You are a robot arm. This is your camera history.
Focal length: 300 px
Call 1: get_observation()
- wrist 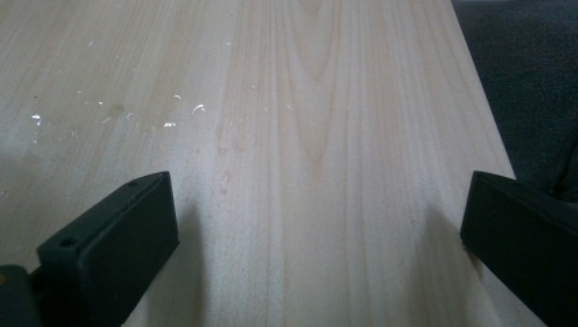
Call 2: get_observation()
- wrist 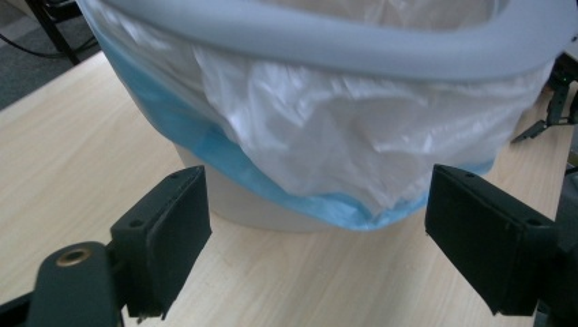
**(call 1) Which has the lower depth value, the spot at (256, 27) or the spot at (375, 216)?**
The spot at (375, 216)

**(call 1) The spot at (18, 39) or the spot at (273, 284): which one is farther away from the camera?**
The spot at (18, 39)

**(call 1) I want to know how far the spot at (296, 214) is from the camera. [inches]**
Approx. 3.9 inches

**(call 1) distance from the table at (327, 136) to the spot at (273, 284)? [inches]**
Approx. 2.2 inches

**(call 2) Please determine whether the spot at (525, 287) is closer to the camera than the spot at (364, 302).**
Yep

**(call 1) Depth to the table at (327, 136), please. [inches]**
Approx. 4.5 inches

